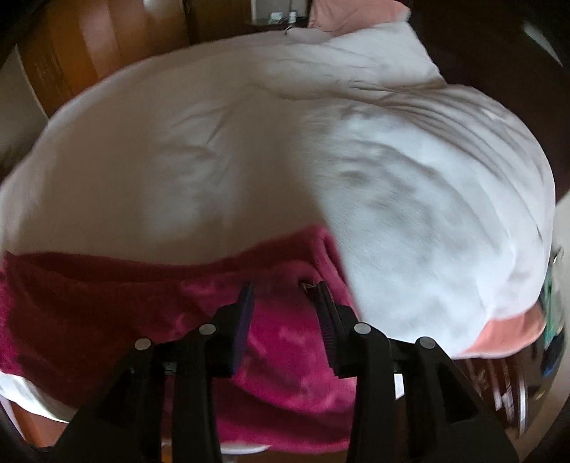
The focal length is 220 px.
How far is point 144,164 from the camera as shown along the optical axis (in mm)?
231

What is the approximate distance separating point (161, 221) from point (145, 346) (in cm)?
16.5

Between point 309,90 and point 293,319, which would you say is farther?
point 309,90

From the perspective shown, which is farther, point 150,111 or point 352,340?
point 150,111

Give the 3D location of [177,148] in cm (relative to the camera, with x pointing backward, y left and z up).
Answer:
(-24.2, 13.4, 11.0)

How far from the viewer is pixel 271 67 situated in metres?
0.314

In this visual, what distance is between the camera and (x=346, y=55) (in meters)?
0.350

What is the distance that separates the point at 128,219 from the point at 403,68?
562mm

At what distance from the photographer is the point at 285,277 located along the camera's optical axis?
13.3 cm

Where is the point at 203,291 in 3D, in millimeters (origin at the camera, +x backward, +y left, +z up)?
(-139, 54, -39)

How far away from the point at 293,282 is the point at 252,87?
0.315m

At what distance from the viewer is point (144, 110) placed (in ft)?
0.853

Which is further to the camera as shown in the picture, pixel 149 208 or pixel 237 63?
pixel 237 63

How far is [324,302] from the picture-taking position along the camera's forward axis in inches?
3.88

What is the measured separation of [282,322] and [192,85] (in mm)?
368

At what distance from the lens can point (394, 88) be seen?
1.087 ft

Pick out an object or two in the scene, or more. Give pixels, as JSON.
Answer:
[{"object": "bed cover", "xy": [285, 160]}, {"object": "pants", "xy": [142, 303]}]

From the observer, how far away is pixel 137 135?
243 mm
